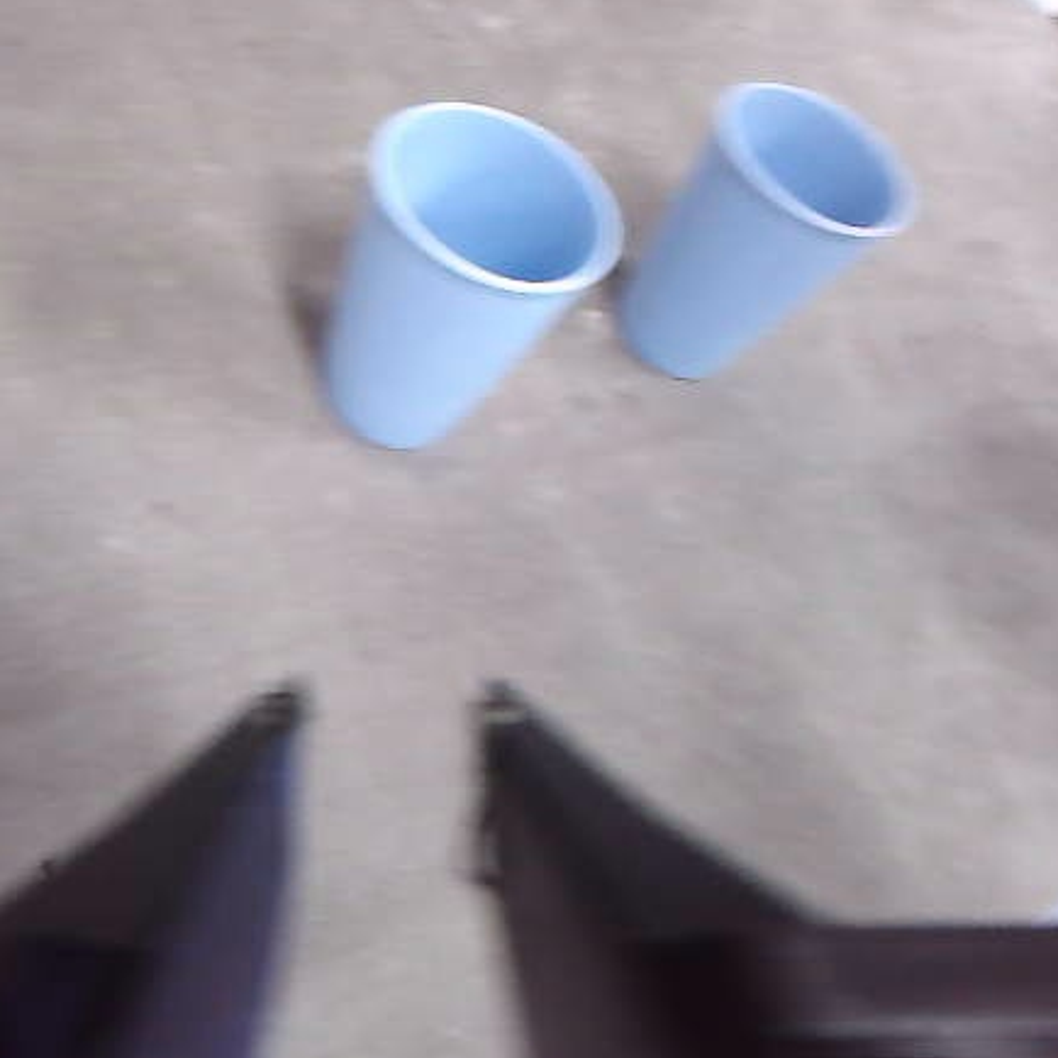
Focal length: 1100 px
How long is the cup at [491, 225] please? Answer in mm. No need to be exact. Tell me briefly.
My estimate is 116 mm.
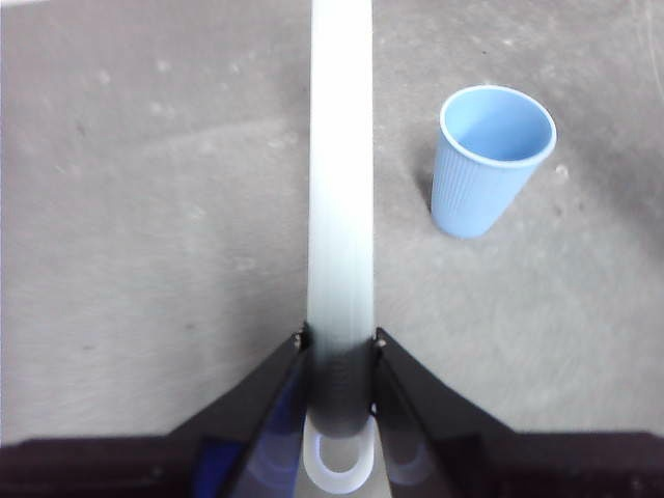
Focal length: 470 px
How long is the blue ribbed cup please? Answer in mm. No need to be exact. Tell me briefly.
My estimate is 113 mm.
